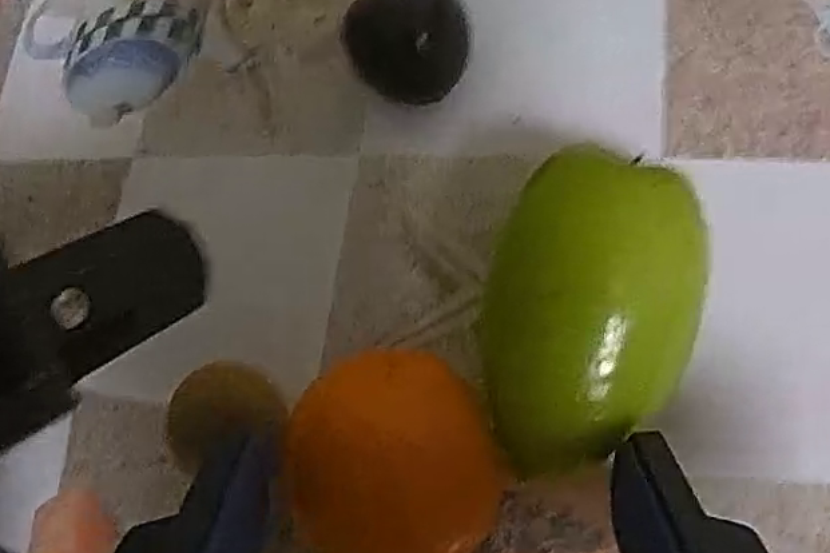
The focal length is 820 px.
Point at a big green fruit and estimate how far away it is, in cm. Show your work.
Pixel: (603, 254)
Edges: (550, 472), (628, 159)
Apparent size = sqrt((628 - 550)^2 + (472 - 159)^2) = 323 px
Actual size ≈ 5.0 cm
Depth = focal length * actual size / apparent size = 820 * 5.0 / 323 = 12.7 cm
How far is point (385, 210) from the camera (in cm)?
17.5
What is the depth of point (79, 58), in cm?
22.5
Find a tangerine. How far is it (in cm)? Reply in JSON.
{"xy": [386, 453], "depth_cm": 12.2}
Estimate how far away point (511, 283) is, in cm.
12.5
